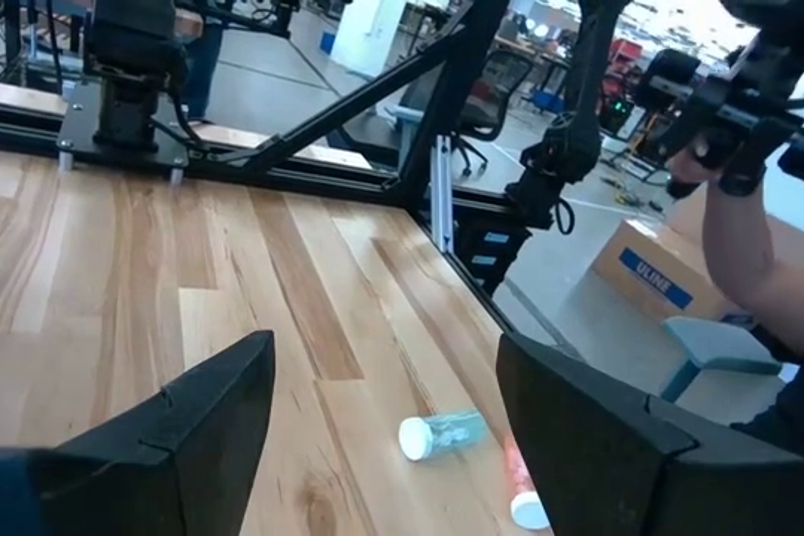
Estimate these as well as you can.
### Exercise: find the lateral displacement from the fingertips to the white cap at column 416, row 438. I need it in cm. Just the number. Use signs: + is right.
3.2

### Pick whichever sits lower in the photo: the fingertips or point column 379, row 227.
the fingertips

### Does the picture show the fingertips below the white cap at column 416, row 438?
no

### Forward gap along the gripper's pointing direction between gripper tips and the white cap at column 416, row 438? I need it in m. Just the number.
0.169

